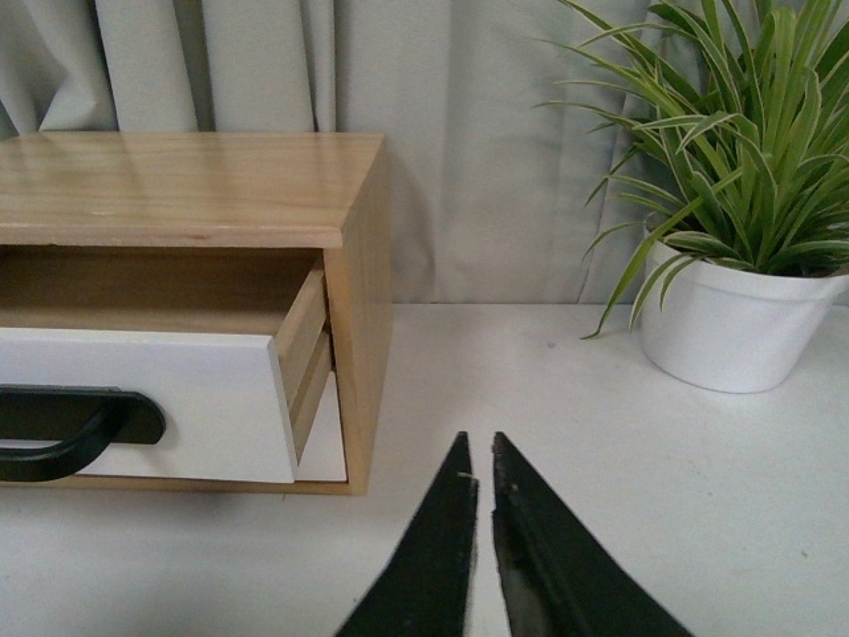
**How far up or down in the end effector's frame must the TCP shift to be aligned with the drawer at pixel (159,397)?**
69 mm down

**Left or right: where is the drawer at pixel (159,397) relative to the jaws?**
left

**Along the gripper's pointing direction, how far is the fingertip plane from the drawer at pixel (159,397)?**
about 102 mm

